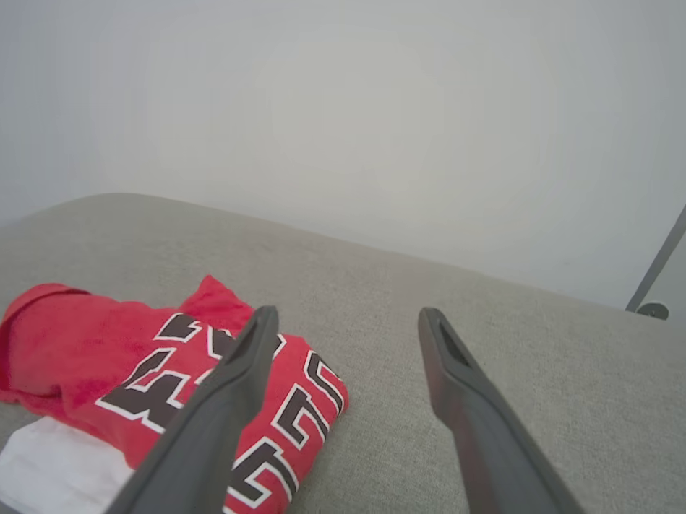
The garment located at (62, 343) and pixel (366, 105): which one is nearer to the camera?
Answer: The garment located at (62, 343).
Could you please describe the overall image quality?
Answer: Slightly hazy and soft
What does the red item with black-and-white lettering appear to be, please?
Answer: A piece of fabric, likely a garment
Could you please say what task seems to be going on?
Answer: Probably picking up or handling cloth
